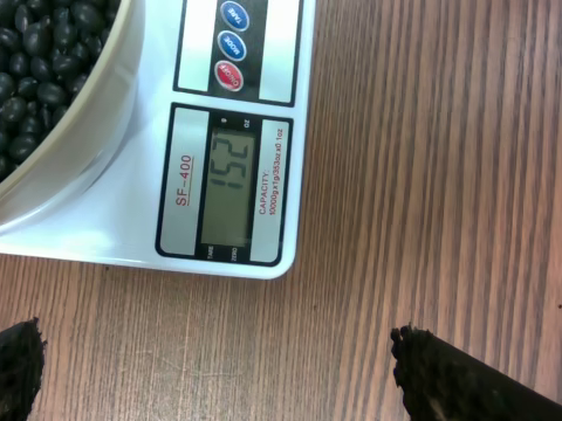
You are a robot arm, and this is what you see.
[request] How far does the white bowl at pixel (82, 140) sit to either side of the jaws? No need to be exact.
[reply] I'd say 0.04 m to the left.
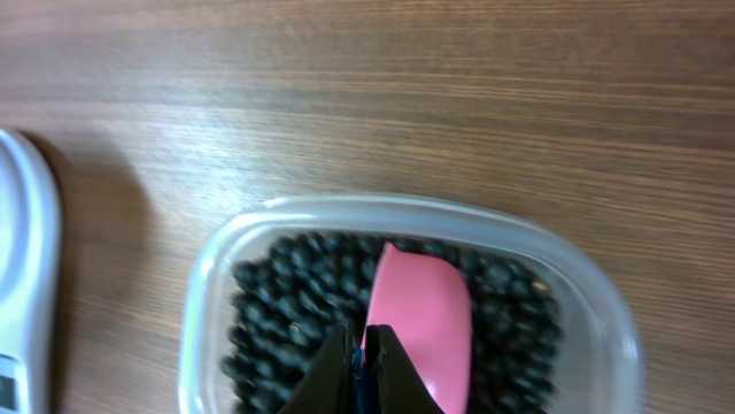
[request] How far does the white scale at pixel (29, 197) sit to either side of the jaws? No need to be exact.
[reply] I'd say 0.23 m to the left.
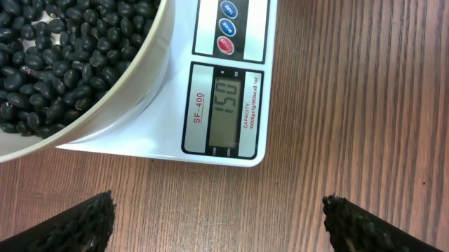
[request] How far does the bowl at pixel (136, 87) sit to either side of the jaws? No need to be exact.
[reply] I'd say 0.04 m to the left.
